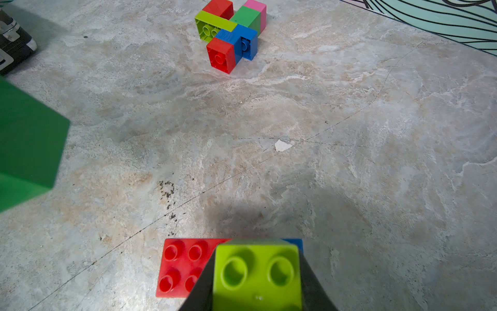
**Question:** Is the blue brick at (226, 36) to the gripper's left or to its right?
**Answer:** Left, no doubt.

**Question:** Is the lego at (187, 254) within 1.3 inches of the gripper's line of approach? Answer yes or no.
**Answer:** No

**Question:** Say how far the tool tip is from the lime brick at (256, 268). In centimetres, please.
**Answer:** I'd put it at 3.6 centimetres.

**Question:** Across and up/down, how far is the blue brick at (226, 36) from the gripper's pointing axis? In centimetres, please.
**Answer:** It's 3.9 centimetres left and 11.6 centimetres up.

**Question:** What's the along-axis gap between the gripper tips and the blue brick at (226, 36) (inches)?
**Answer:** Something like 8.8 inches.

